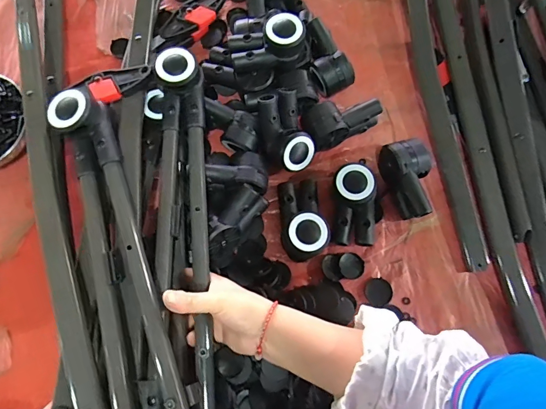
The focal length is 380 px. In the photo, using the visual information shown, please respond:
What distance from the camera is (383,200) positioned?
0.540m

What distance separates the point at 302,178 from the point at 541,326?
357mm

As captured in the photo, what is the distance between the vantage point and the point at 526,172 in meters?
0.511

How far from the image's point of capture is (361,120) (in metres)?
0.502

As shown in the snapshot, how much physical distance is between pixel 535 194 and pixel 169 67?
1.663ft

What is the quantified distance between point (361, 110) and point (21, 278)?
505mm

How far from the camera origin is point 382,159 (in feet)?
1.667

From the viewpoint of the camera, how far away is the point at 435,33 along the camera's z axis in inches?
22.64

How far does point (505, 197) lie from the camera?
0.511 meters

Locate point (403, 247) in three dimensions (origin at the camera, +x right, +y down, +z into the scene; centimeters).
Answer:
(17.7, 5.7, 51.9)

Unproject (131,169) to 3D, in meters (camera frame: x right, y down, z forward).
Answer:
(-0.173, -0.044, 0.459)

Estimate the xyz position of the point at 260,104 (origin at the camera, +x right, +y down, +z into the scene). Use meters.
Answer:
(-0.016, -0.129, 0.471)

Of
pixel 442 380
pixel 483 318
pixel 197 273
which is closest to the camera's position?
pixel 442 380

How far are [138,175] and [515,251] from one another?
0.497 metres

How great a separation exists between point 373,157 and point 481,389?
1.029 ft

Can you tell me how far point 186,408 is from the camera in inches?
14.11

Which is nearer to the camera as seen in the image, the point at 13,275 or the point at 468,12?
the point at 13,275

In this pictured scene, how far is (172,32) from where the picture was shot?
0.531 m

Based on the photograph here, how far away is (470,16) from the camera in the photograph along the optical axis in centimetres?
56.1

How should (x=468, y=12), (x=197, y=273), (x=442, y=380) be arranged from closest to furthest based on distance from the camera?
(x=442, y=380) → (x=197, y=273) → (x=468, y=12)

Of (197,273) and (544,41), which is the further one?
(544,41)

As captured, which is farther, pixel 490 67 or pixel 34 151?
pixel 490 67

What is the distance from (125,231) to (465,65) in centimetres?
52.8
